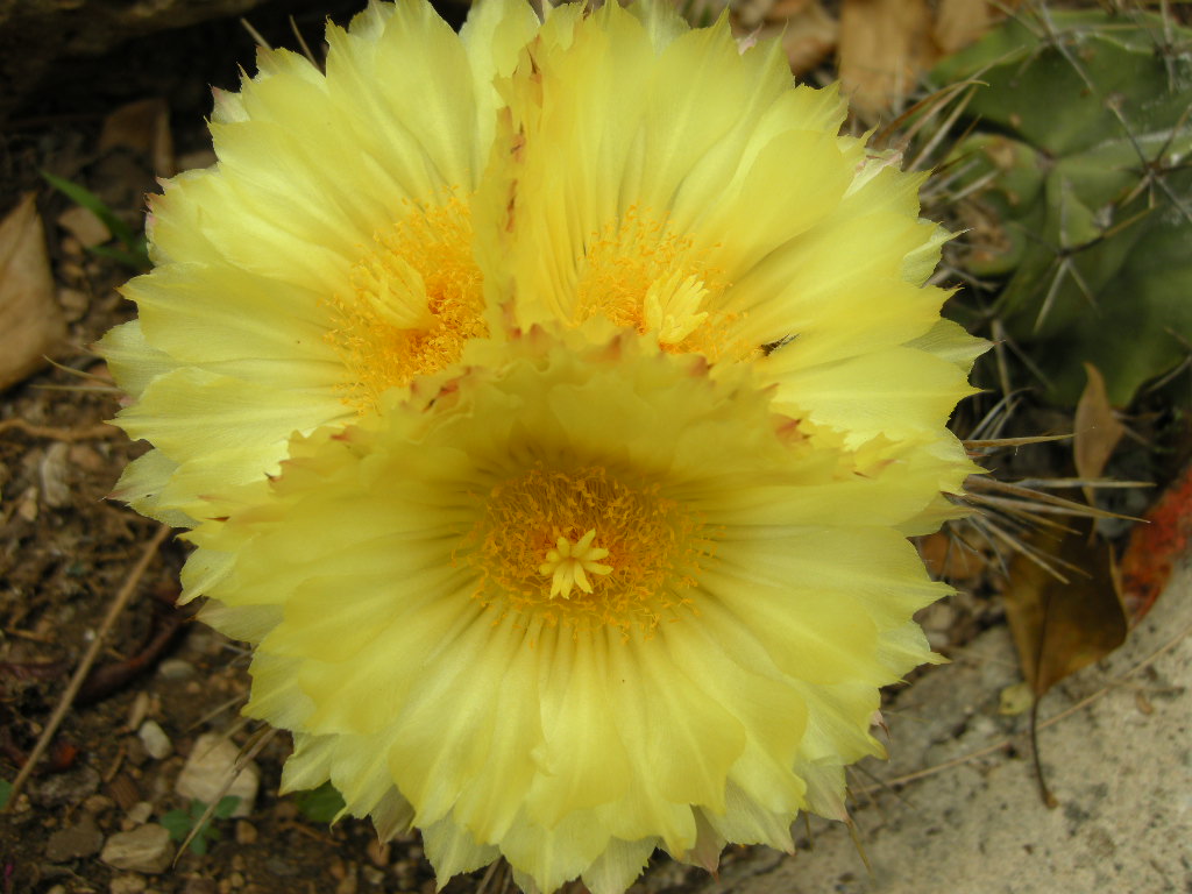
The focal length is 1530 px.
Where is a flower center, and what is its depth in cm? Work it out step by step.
Location: (587, 550)
Opposite edges: (467, 538), (703, 561)
Size in the image = √((703 - 467)² + (561 - 538)²) = 237 px
Real size ≈ 2.3 cm
Depth = focal length × real size / size in the image = 1530 × 2.3 / 237 = 14.8 cm
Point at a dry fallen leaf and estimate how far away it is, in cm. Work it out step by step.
Location: (1063, 611)
Opposite edges: (1038, 695), (1086, 536)
Size in the image = √((1086 - 1038)² + (695 - 536)²) = 166 px
Real size ≈ 2.0 cm
Depth = focal length × real size / size in the image = 1530 × 2.0 / 166 = 18.4 cm
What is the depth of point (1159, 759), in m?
0.17
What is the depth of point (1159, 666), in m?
0.18
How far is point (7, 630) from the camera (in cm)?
17.6
